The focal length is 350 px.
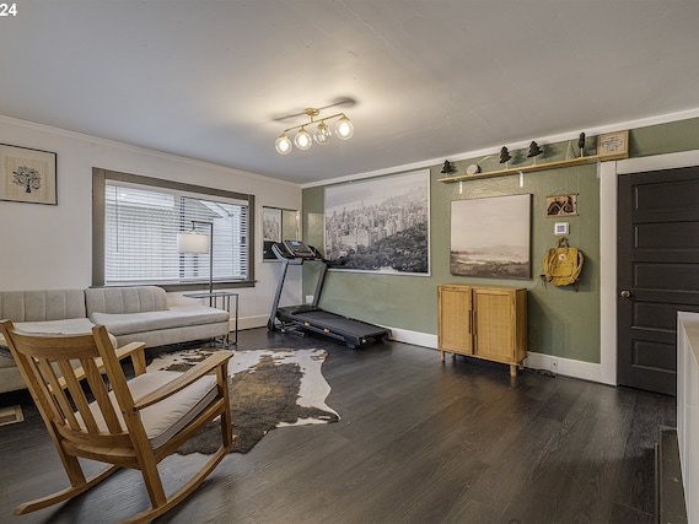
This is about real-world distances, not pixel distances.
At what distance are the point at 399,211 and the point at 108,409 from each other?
13.8 feet

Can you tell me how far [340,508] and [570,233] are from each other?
3382mm

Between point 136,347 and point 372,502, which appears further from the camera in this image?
point 136,347

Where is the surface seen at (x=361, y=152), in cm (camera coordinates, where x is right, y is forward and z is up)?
(16, 446, 138)

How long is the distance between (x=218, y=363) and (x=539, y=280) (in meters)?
3.42

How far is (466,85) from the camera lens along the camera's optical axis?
2.68m

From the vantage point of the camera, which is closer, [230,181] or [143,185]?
[143,185]

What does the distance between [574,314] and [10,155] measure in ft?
19.7

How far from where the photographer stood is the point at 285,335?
531 cm

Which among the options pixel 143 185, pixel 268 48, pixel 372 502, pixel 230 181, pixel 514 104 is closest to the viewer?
pixel 372 502

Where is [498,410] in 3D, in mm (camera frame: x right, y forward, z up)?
(1186, 2793, -1185)

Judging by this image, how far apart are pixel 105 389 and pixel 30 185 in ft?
11.4

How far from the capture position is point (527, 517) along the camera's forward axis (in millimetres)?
1651

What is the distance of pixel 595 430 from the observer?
8.10ft

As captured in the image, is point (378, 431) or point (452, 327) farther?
point (452, 327)

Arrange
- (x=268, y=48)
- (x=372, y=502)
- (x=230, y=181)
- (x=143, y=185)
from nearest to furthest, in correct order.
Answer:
(x=372, y=502)
(x=268, y=48)
(x=143, y=185)
(x=230, y=181)

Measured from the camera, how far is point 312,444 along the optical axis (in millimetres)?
2282

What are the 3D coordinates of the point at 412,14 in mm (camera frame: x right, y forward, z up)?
(342, 1910, 1347)

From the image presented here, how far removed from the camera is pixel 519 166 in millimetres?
3979

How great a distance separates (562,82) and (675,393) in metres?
2.82

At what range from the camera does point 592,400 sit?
3.00 meters

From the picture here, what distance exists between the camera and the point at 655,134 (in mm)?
3191

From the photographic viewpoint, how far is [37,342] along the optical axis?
4.94ft
